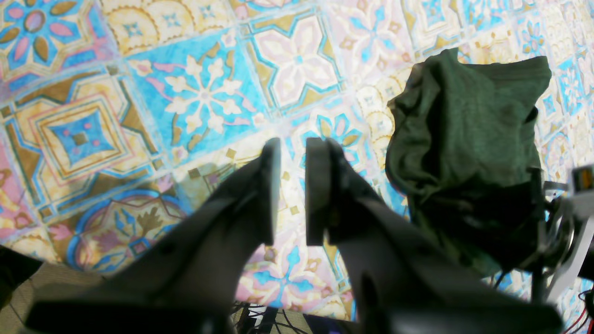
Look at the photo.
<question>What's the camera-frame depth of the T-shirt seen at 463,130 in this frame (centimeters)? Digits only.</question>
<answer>28</answer>
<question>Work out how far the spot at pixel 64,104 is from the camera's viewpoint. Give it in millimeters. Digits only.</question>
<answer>177</answer>
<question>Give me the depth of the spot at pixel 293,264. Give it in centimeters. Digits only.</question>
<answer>23</answer>
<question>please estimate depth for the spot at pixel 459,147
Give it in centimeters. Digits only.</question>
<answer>27</answer>
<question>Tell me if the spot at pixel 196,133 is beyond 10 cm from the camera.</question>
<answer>yes</answer>
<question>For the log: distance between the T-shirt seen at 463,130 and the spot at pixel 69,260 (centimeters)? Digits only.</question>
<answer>38</answer>
